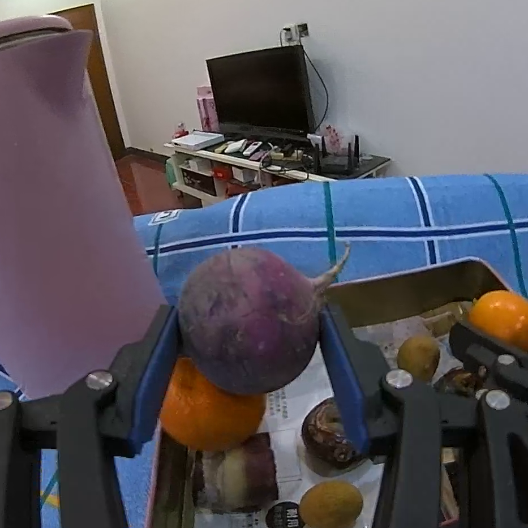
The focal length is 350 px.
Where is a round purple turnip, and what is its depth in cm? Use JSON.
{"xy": [248, 309], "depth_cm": 10.0}
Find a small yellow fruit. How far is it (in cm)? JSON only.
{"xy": [333, 503], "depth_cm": 10.7}
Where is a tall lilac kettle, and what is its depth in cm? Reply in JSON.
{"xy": [9, 156], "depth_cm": 12.6}
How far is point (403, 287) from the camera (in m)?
0.205
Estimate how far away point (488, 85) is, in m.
0.978
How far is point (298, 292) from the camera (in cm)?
10.8
